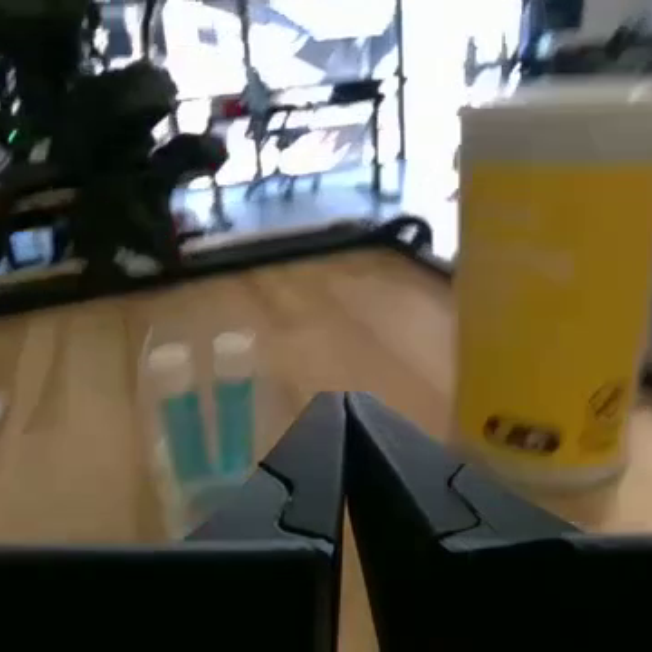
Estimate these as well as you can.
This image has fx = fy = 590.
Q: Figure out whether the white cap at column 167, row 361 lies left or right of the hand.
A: left
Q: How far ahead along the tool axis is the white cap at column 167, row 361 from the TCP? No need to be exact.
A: roughly 196 mm
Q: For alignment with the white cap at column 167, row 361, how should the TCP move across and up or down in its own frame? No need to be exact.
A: left by 80 mm, down by 77 mm
